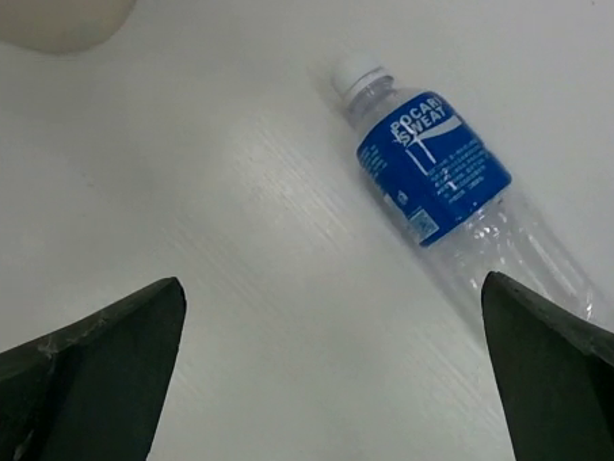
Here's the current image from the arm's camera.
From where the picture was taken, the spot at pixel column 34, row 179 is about 34.6 cm away.
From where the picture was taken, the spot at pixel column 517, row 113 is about 33.5 cm away.
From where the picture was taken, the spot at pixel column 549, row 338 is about 9.4 cm away.
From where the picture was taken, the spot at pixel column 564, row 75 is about 33.7 cm away.
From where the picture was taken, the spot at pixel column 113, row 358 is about 10.9 cm away.
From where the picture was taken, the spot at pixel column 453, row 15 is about 34.6 cm away.
